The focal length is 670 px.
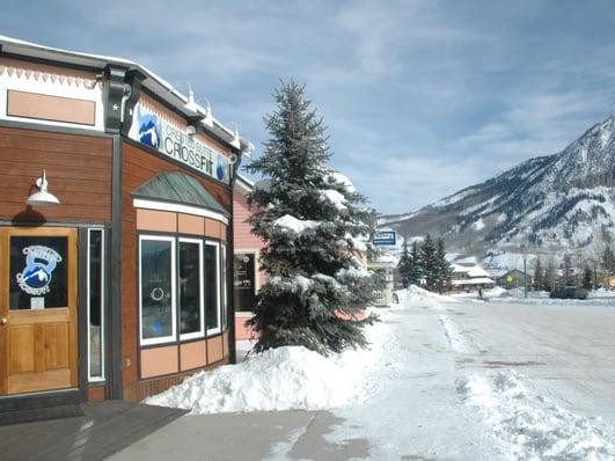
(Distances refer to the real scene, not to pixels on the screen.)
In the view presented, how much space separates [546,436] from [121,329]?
5804mm

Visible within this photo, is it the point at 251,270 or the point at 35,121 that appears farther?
the point at 251,270

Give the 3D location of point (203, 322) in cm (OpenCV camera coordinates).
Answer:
(-182, 160, 1161)

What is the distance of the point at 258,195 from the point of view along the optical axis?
13.5 metres

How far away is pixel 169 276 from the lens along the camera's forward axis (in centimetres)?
1074

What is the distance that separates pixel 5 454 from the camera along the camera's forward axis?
22.7 ft

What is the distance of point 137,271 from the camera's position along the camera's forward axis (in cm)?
1013

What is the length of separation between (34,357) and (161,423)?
1.92 m

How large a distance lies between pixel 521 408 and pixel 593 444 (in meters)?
2.17

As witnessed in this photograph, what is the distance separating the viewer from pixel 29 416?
27.7 ft

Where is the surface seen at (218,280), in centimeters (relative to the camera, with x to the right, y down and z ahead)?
(-166, 94, 1239)

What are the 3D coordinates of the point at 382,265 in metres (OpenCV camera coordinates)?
(5.20, 2.44, 45.94)

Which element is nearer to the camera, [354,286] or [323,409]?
[323,409]

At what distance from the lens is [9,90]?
895cm

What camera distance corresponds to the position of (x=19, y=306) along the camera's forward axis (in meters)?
8.75

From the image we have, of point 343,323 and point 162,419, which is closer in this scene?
point 162,419

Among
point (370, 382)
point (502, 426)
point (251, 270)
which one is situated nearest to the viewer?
point (502, 426)

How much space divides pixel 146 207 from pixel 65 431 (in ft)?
12.0

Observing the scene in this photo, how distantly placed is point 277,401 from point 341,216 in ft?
16.6

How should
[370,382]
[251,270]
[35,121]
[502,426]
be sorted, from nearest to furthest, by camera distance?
[502,426]
[35,121]
[370,382]
[251,270]

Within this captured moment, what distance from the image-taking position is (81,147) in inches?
372

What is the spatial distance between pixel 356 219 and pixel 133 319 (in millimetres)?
5528

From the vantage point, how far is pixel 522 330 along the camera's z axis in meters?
23.8
